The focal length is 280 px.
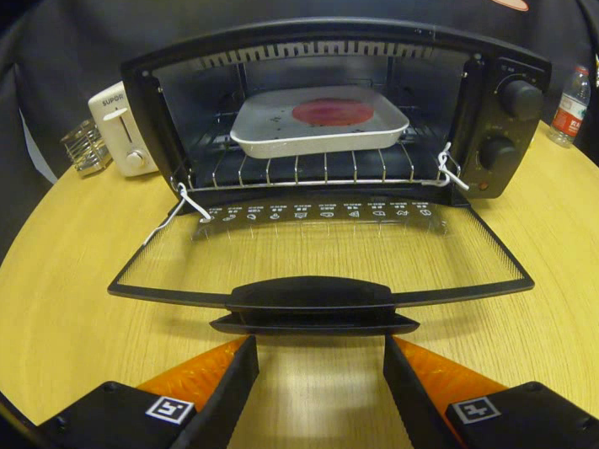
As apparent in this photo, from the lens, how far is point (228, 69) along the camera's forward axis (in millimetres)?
296

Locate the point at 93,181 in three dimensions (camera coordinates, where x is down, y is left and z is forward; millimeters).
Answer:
(-86, 348, 361)

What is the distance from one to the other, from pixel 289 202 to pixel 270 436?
21.8 cm

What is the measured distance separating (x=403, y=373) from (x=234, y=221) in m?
0.195

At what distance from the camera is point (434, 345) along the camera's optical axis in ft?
0.506

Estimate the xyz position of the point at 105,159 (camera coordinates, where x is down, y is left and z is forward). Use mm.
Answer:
(-132, 341, 383)

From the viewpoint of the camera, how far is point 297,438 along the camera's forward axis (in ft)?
0.405

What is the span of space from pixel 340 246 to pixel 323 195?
6.0 cm

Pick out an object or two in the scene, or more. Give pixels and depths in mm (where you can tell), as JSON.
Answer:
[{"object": "wire rack", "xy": [303, 168]}, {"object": "water bottle", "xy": [570, 114]}, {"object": "small glass", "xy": [86, 147]}, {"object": "toaster oven", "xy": [337, 103]}, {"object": "pale tray", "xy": [320, 132]}, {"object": "white toaster", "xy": [122, 132], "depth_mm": 272}]

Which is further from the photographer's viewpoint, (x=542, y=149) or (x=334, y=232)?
(x=542, y=149)

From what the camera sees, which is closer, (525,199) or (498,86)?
(498,86)

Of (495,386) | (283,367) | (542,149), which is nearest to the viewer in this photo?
(495,386)

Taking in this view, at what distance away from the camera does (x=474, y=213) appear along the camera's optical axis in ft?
0.705

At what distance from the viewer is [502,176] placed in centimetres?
19.8

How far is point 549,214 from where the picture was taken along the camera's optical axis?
0.683 ft

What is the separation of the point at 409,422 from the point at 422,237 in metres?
0.167

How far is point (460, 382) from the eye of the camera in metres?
0.080

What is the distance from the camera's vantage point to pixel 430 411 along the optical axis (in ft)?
0.213
